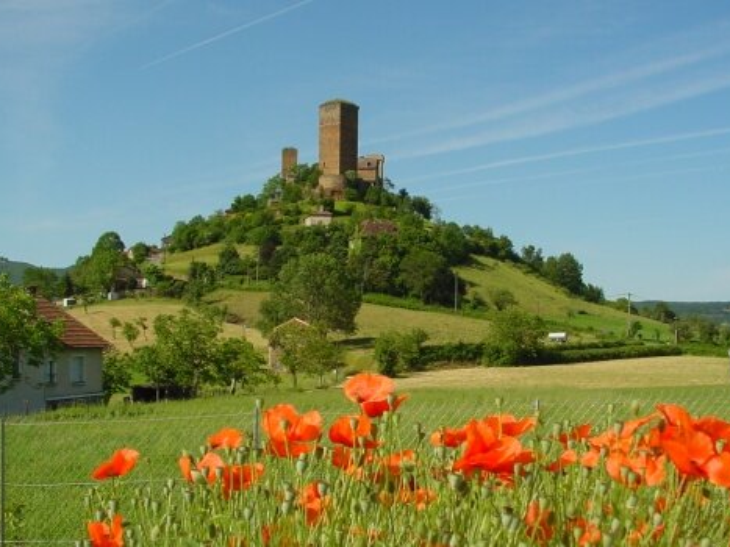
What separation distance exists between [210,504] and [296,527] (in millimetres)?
332

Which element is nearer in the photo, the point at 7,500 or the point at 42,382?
the point at 7,500

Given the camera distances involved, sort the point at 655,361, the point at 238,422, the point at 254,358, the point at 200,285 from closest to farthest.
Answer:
1. the point at 238,422
2. the point at 254,358
3. the point at 655,361
4. the point at 200,285

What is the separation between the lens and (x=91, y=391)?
33571 millimetres

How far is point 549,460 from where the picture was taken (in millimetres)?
2257

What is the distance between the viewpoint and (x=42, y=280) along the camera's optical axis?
7490cm

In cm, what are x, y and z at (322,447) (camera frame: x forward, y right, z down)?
(220, -10, 41)

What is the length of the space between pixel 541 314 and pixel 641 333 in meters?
8.74

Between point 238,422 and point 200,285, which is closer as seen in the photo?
point 238,422

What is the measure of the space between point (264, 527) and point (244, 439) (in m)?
0.25

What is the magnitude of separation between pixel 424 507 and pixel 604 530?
418 millimetres

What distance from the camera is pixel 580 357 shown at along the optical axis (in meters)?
49.4

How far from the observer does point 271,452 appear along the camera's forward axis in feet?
7.03

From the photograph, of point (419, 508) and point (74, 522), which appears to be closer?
point (419, 508)

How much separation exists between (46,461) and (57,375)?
20435mm

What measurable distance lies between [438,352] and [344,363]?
5.89 m

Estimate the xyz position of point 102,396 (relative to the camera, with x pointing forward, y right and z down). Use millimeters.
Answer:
(33968, -9493, 4440)

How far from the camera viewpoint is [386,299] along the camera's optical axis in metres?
66.4

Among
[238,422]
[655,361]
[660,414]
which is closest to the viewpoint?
[660,414]

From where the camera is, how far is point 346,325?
5781 cm

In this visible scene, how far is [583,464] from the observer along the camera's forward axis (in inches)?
80.3

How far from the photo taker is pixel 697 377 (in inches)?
1514

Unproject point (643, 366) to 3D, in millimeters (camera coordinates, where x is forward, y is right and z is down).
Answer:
(45098, 13605, 4550)
